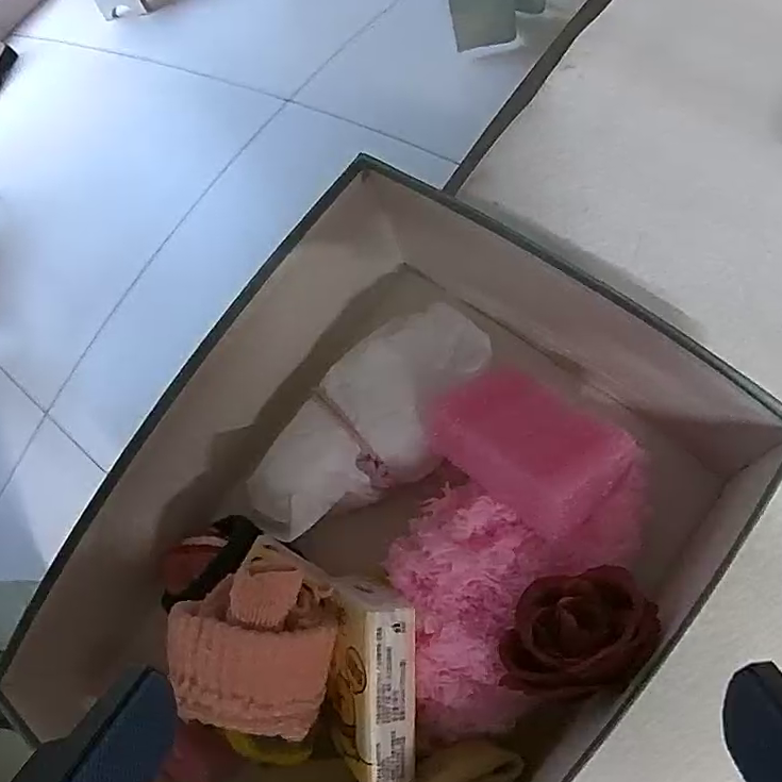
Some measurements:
### Would you mind estimating how wide the pink sponge at (526, 446) is?
about 4.6cm

### what length is the pink sponge at (526, 446)
about 7.2cm

### I want the one farther from the camera, the white box at (384, 245) or the pink sponge at (526, 446).
the white box

